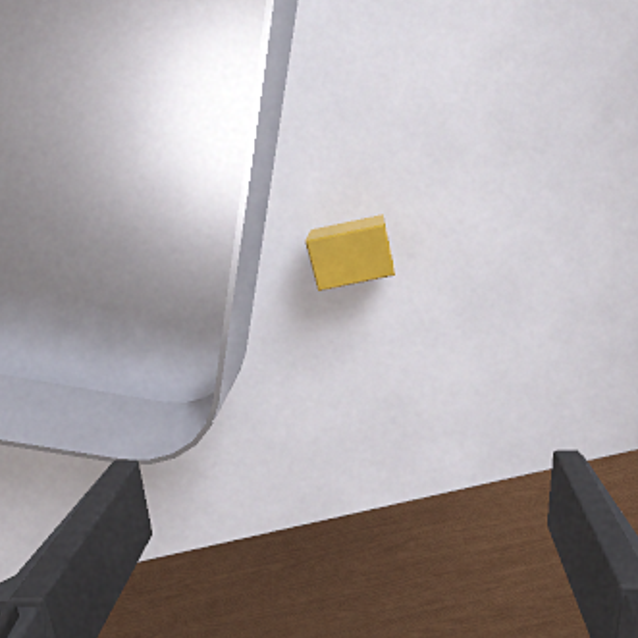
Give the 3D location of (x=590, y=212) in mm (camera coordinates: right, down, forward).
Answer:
(166, -65, 317)

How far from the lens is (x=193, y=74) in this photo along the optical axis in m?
0.311

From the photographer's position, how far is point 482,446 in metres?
0.379

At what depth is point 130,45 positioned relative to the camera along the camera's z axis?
309mm

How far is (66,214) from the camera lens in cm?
34.6

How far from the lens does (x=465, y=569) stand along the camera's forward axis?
1.599 m

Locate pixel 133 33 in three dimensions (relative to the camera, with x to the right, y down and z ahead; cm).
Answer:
(-9.9, -15.5, 30.7)

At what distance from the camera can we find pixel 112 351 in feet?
1.230

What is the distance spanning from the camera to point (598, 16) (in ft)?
0.919

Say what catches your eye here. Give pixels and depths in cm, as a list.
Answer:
- bin (58, 97): 32.3 cm
- block (349, 253): 30.6 cm

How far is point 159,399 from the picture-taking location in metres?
0.384

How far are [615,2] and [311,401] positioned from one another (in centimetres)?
30.0
